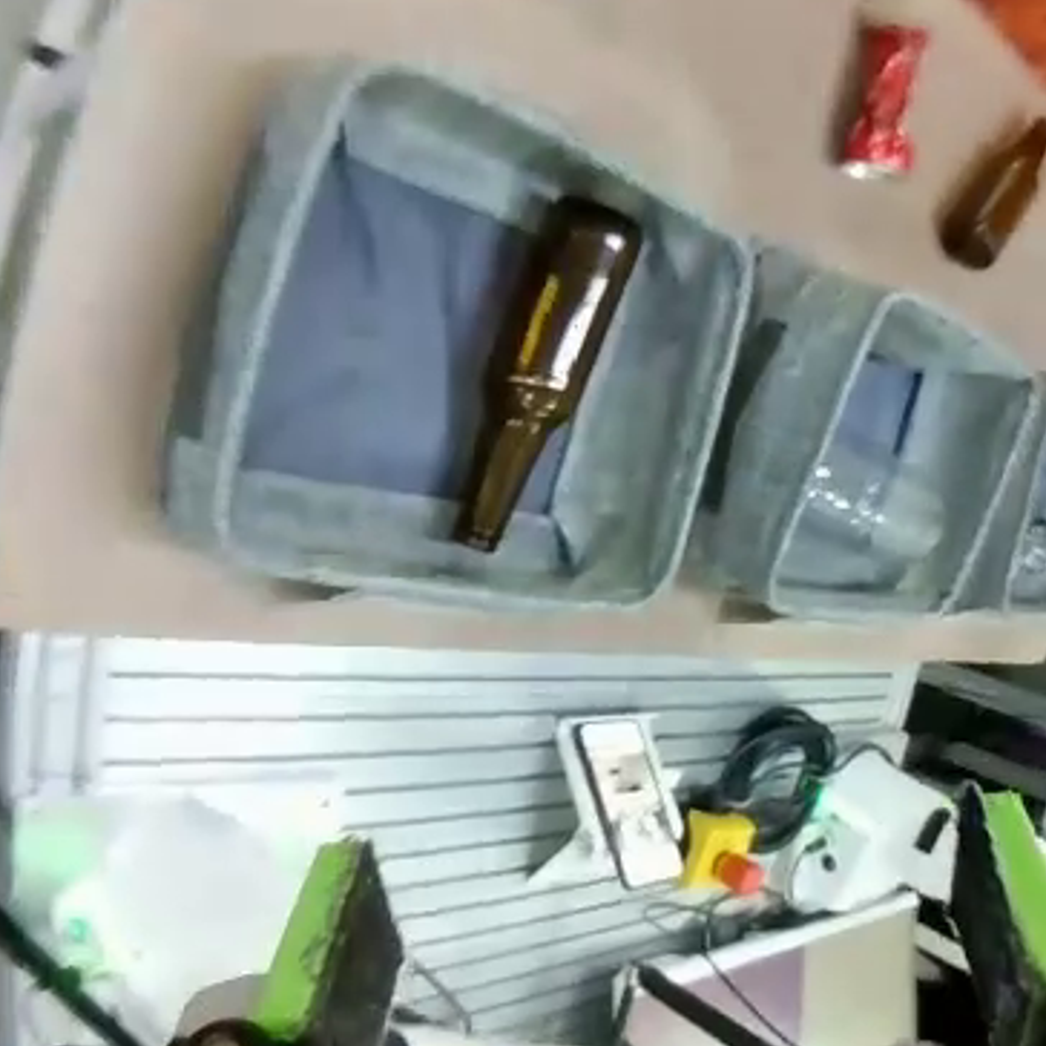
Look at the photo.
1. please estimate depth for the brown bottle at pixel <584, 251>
Roughly 522 mm from the viewpoint.
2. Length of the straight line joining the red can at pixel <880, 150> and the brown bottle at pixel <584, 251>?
~293 mm
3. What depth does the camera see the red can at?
686 mm.
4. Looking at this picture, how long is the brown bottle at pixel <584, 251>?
Probably 191 mm.
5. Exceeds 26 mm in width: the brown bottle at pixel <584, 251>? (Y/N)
Y
